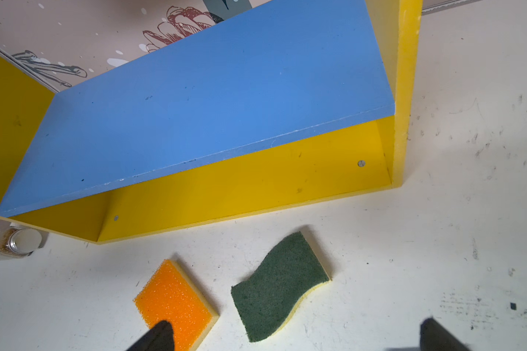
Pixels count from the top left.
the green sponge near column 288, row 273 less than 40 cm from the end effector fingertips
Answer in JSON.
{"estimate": true}
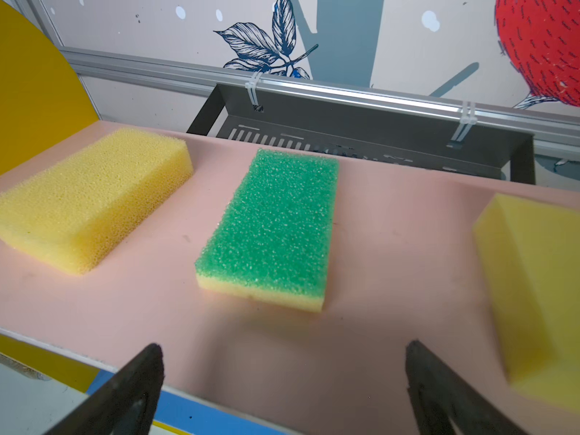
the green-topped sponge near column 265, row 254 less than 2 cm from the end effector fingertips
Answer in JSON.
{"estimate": false}
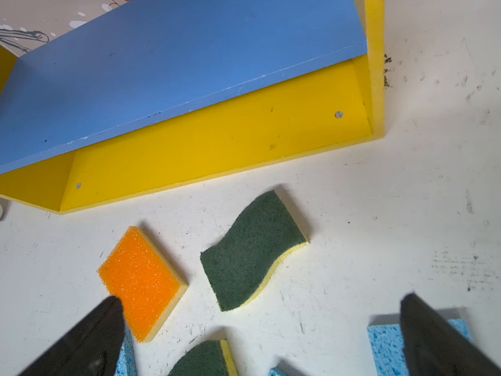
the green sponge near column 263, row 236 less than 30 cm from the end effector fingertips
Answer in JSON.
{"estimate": true}
